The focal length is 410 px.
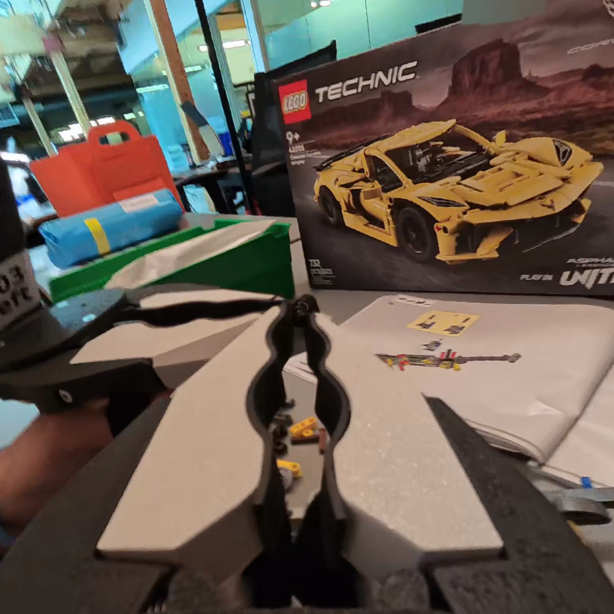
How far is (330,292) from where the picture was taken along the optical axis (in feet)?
1.947

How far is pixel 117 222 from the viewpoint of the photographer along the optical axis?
1.160 m

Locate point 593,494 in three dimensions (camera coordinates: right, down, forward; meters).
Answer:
(0.146, 0.097, 0.197)

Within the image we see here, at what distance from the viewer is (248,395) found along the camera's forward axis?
0.305ft

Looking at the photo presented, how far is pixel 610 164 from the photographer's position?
38.6 cm

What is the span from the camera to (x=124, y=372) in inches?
5.92

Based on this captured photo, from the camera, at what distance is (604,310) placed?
1.185ft

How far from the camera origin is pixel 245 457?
0.077 metres

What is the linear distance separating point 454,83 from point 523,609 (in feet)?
1.532

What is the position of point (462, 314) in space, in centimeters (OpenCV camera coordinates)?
(16.8, 1.3, 44.6)

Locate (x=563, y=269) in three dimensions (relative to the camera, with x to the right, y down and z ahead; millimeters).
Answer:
(265, -33, 435)

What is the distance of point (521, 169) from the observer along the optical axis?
424 mm

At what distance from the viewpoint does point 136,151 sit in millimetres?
1351

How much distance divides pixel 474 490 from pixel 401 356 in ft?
1.099
